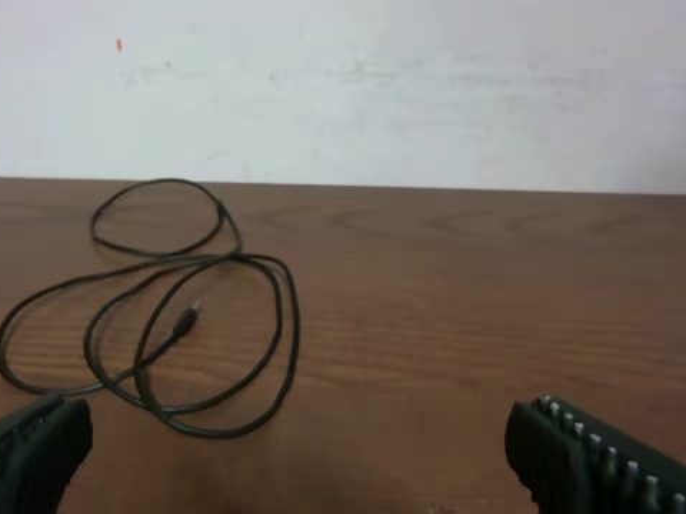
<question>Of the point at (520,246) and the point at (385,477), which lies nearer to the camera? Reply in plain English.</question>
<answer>Should be the point at (385,477).</answer>
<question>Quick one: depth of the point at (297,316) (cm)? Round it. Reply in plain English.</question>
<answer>38 cm.</answer>
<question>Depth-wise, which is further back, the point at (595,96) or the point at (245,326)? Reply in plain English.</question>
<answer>the point at (595,96)</answer>
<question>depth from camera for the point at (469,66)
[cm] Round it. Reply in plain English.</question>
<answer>About 56 cm from the camera.</answer>
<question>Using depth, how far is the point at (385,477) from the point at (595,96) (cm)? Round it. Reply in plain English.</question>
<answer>I get 54 cm.</answer>
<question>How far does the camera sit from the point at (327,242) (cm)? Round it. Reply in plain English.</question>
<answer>Somewhere near 49 cm.</answer>
